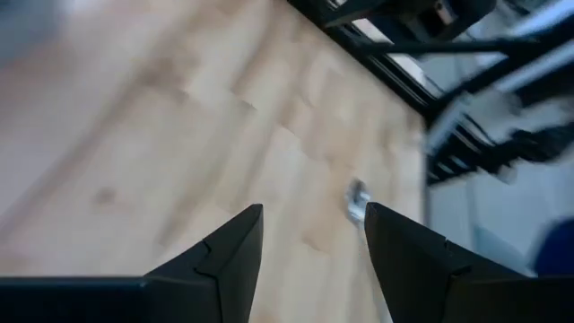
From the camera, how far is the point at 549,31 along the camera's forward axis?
48.4cm

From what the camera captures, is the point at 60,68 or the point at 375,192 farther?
the point at 375,192

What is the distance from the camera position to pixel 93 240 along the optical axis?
0.251 meters

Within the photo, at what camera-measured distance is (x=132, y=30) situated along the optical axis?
0.351m

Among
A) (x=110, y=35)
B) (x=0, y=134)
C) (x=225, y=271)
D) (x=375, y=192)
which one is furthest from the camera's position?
(x=375, y=192)

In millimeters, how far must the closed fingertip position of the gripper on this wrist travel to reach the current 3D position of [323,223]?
296

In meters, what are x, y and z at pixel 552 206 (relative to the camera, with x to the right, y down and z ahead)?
(3.161, 0.512, 3.449)

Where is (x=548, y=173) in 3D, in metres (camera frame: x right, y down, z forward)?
(3.456, 0.126, 3.836)

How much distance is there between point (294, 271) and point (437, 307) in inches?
11.72

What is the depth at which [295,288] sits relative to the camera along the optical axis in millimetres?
337

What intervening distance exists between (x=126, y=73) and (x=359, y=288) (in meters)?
0.392

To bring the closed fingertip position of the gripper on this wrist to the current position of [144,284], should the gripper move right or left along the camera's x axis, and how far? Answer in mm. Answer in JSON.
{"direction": "left", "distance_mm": 28}

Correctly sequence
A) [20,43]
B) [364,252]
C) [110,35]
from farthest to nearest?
[364,252] → [110,35] → [20,43]

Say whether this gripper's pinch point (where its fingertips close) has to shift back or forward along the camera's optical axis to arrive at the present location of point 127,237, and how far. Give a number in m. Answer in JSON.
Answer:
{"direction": "forward", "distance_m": 0.157}

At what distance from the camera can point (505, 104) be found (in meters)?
4.023

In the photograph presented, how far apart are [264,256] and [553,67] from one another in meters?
4.644

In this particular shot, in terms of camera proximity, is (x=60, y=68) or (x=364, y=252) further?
(x=364, y=252)

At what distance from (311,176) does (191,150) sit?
17.1 centimetres

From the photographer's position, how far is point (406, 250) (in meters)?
0.076

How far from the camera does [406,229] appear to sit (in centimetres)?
8.1

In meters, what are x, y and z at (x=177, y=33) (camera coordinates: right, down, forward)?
(-0.151, -0.175, 0.387)

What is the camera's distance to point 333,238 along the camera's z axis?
0.395 meters

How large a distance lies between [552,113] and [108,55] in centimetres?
473.4

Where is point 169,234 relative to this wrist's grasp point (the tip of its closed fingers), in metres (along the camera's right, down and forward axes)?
(-0.129, 0.051, 0.177)

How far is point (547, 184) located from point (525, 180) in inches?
27.18

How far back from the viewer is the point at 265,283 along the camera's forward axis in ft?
1.050

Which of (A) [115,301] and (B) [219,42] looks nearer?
(A) [115,301]
